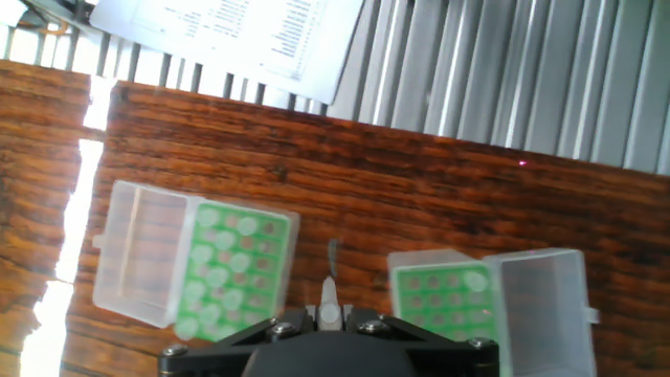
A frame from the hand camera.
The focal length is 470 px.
At what distance from the camera does pixel column 460, row 301 appear?
Roughly 16.9 in.
What's the camera's distance to pixel column 535, row 261?
Pixel column 535, row 261 sits about 21.4 in away.
Give me the depth of pixel column 124, row 88.
It's about 23.0 in away.
